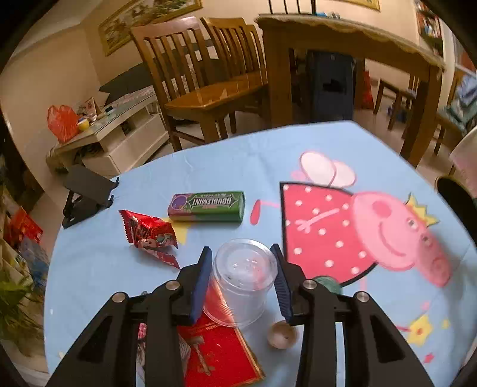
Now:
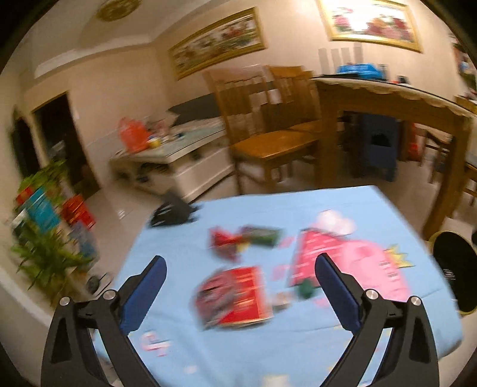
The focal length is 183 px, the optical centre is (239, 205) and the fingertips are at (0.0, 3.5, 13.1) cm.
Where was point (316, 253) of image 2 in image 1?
[317, 223]
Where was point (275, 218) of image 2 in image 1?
[232, 174]
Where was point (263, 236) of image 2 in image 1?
[217, 207]
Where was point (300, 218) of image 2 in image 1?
[271, 168]
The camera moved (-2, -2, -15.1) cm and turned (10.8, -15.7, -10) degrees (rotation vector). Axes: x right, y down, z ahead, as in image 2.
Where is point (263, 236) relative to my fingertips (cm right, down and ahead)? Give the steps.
Match in image 1: (217, 207)
Lens distortion: small
Corrected for the turn = (217, 207) rotated by (-10.8, 15.7, 10) degrees = (264, 243)
Parallax in y = 243 - 236 = 7 px, too small to triangulate
Depth ~ 33.1 cm
Right of the camera = (x - centre x) * depth / focal length = (263 - 239) * 33.1 / 183 = 4.3 cm
Down from the camera = (y - centre y) * depth / focal length = (236 - 205) * 33.1 / 183 = 5.6 cm
Offset = (right, down, depth) - fingertips = (4.3, 5.6, 33.1) - (0.0, 3.5, 13.1) = (4.3, 2.1, 20.0) cm
Would the fingertips close on that exact spot? no
